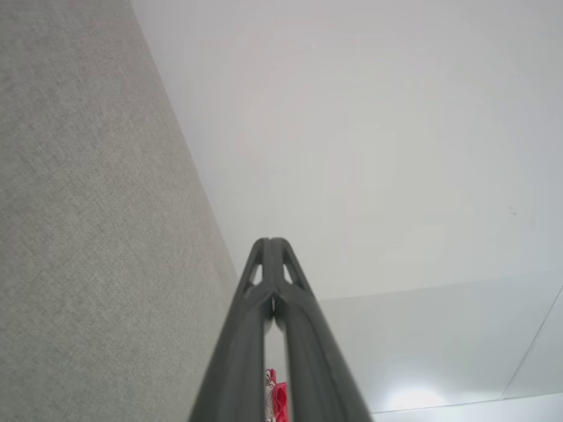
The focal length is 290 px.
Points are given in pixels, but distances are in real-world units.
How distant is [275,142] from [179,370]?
1.366ft

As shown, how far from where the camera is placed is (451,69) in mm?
457

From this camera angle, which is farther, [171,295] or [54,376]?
[171,295]

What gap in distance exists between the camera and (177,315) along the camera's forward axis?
11.12 inches

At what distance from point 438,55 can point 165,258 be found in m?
0.494

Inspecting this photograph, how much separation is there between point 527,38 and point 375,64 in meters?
0.224

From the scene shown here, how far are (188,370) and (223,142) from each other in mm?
408

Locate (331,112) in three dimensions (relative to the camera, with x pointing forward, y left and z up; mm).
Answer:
(525, -90, 182)

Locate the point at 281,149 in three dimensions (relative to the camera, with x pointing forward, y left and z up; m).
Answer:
(0.570, 0.000, 0.124)

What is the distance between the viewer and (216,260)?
41.6 centimetres

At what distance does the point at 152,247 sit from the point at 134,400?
0.390 ft

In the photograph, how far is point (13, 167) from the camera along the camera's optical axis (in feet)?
0.469

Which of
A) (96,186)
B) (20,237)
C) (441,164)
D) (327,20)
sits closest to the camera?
(20,237)

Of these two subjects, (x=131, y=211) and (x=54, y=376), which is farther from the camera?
(x=131, y=211)

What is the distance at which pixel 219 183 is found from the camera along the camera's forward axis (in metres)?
0.620

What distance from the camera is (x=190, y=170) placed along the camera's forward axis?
0.383 metres

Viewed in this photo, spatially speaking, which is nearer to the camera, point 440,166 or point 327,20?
point 327,20

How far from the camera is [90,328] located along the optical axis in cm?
18.0

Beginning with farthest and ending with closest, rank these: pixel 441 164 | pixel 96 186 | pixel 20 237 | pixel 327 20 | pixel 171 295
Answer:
pixel 441 164, pixel 327 20, pixel 171 295, pixel 96 186, pixel 20 237

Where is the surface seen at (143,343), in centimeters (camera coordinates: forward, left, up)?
(22.7, 11.0, -10.6)

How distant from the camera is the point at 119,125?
23.8 centimetres

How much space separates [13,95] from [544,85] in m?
0.673

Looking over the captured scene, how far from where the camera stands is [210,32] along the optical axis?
45.4 cm
